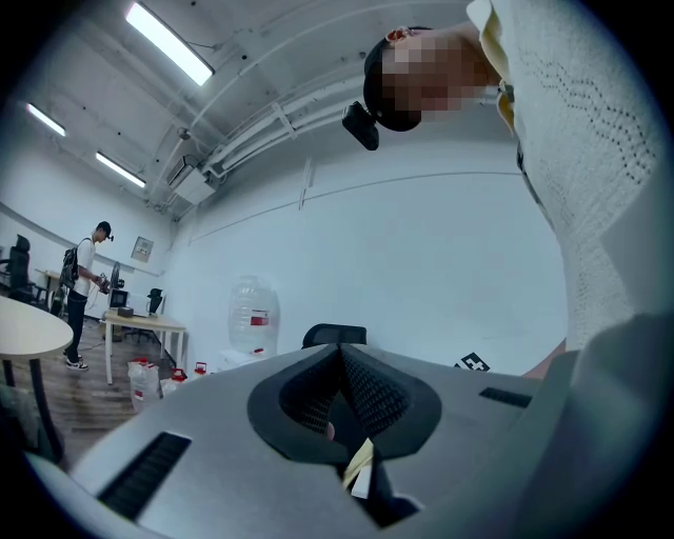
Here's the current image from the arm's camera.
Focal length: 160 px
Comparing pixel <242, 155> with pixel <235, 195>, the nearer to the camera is pixel <242, 155>.
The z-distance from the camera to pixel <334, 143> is 1.7 m.
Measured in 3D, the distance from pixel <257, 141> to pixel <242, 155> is 0.3 m.
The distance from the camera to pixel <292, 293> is 1.2 m.
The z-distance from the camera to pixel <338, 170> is 1.5 m.
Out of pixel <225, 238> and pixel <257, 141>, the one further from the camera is pixel <225, 238>.
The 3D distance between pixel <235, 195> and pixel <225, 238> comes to 0.9 m.
